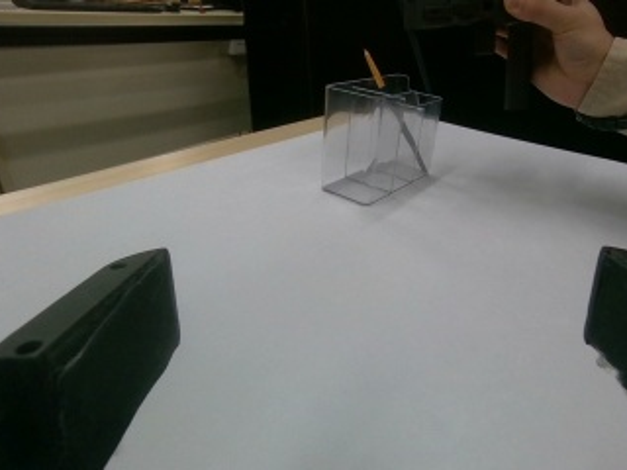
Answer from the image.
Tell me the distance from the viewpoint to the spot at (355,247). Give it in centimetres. Close to 32.8 cm.
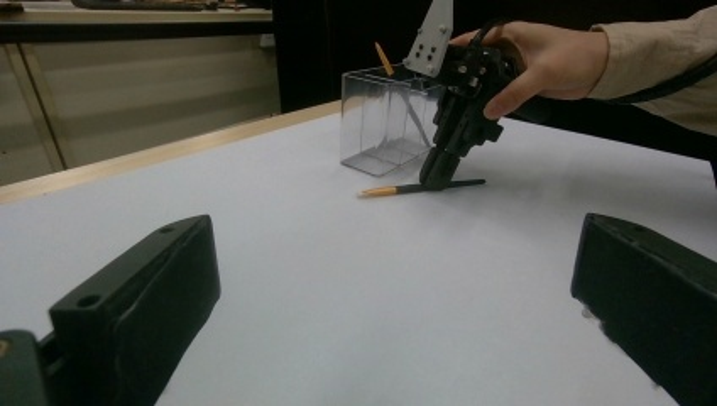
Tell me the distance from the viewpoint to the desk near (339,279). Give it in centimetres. Close to 25.1 cm.
